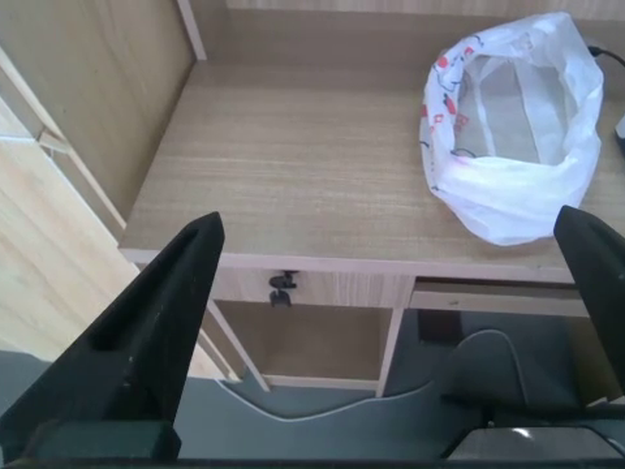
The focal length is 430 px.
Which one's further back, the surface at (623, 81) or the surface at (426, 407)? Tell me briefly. The surface at (426, 407), I'd say.
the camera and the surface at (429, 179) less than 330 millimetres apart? no
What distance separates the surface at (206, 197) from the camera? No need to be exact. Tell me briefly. The camera is 489 millimetres from the surface at (206, 197).
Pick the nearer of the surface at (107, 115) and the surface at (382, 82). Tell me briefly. The surface at (107, 115), I think.
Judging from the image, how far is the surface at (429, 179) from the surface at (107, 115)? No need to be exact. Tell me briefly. Estimated: 343 millimetres.
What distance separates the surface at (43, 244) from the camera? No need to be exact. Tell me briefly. The surface at (43, 244) sits about 555 millimetres away.
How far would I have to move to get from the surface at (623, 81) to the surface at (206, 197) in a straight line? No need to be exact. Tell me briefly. Around 585 millimetres, point to point.
